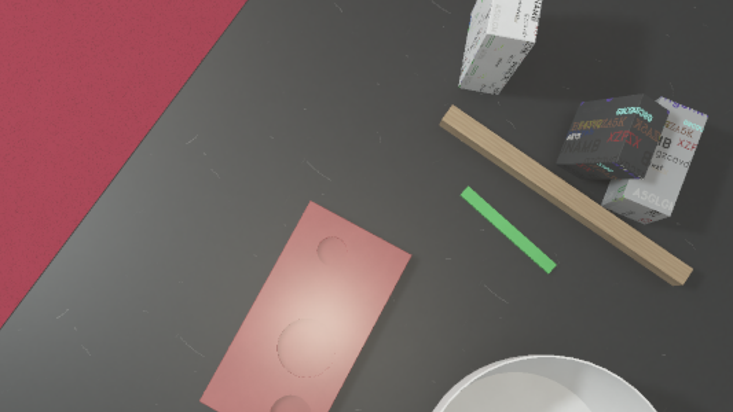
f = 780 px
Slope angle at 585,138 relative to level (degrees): 65
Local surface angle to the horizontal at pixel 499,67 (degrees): 90
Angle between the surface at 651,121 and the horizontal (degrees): 25
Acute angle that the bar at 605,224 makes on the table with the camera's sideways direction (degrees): 35
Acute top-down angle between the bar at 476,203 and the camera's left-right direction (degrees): 42
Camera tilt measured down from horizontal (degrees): 81
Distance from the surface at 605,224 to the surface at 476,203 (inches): 5
